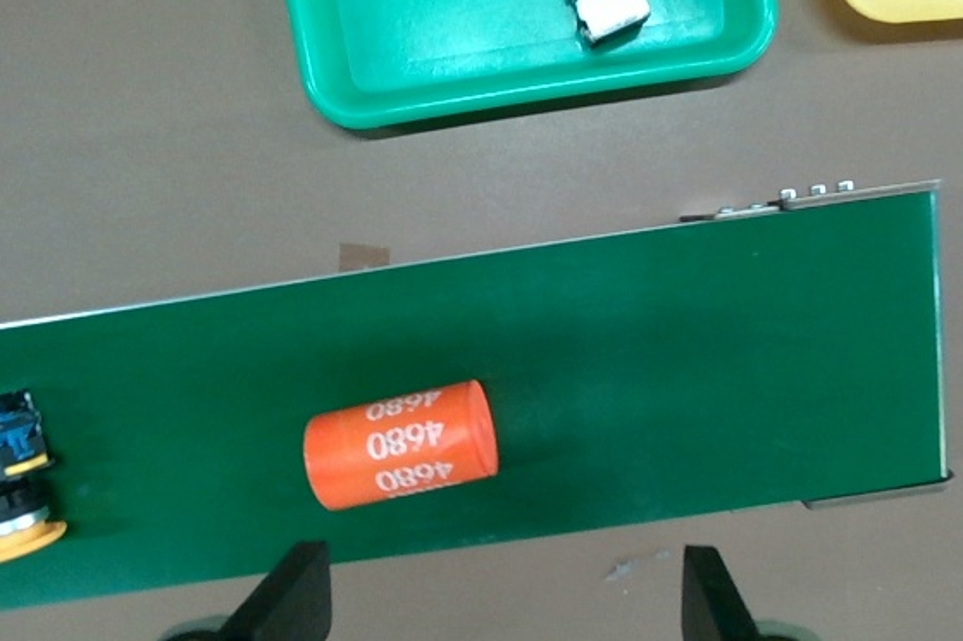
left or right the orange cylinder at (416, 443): left
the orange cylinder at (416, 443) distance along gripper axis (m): 0.121
